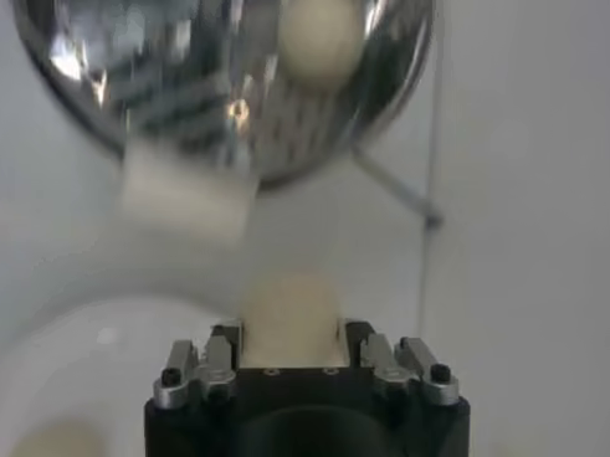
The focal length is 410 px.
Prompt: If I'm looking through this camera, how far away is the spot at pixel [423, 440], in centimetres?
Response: Approx. 13.6 centimetres.

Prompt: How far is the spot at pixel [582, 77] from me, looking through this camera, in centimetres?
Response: Approx. 46.1 centimetres.

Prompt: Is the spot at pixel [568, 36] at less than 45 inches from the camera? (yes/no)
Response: Yes.

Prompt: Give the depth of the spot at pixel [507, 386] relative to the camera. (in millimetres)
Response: Approx. 449 millimetres.

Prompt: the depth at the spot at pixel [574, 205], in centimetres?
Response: Approx. 44.6 centimetres.

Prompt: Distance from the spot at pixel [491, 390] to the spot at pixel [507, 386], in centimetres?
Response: Approx. 2.1 centimetres.

